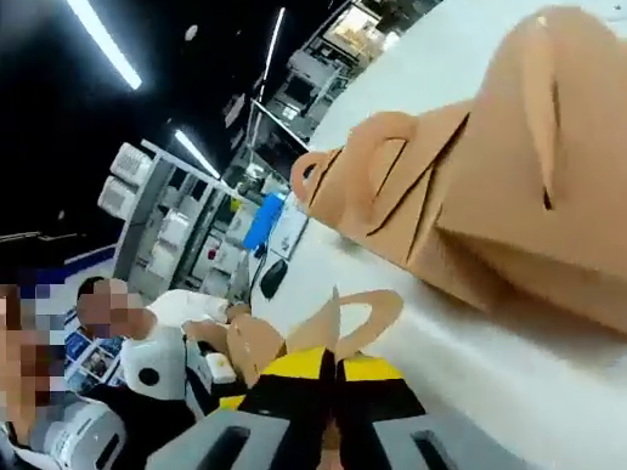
- which nearer the surface at (x=490, y=225) or the surface at (x=418, y=66): The surface at (x=490, y=225)
- which nearer the surface at (x=225, y=275) or the surface at (x=146, y=187): The surface at (x=146, y=187)
- which nearer the surface at (x=246, y=261) or the surface at (x=284, y=400): The surface at (x=284, y=400)
- Distance (the surface at (x=146, y=187), the surface at (x=246, y=261)): 43.5 inches
- the surface at (x=272, y=227) distance from lens: 41.3 inches
- true distance the surface at (x=284, y=400) to the surface at (x=490, y=225): 3.2 inches
